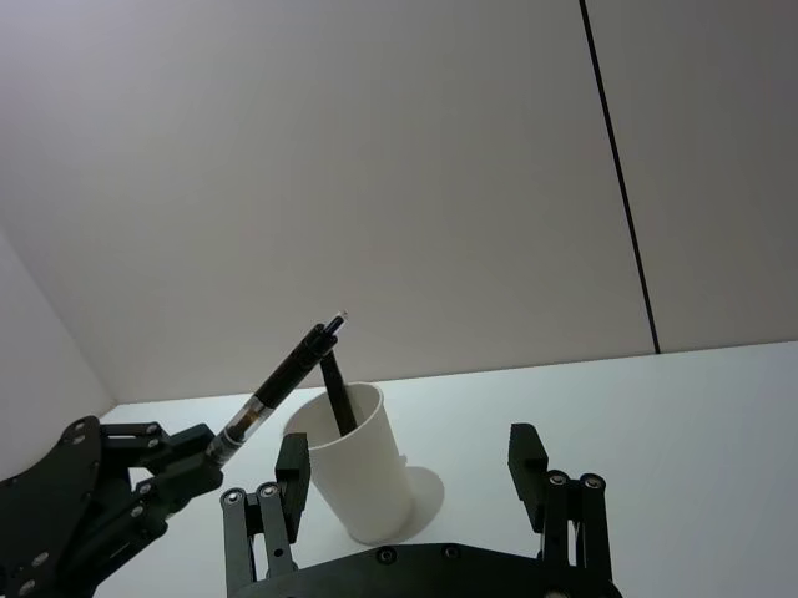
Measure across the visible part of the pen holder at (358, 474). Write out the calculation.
Real span ≈ 13.1 cm
Edge pixels: (321, 393), (400, 528)
Span in the image = √((400 − 321)² + (528 − 393)²) = 156 px
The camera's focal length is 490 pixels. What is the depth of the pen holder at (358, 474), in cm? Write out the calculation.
Distance from the camera = focal length × real span / span in the image = 490 × 13.1 / 156 = 41.1 cm
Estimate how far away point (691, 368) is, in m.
0.466
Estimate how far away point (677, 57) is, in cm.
38.1
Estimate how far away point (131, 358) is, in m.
0.902
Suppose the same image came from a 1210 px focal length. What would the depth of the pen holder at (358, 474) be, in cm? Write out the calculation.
Distance from the camera = focal length × real span / span in the image = 1210 × 13.1 / 156 = 101.6 cm
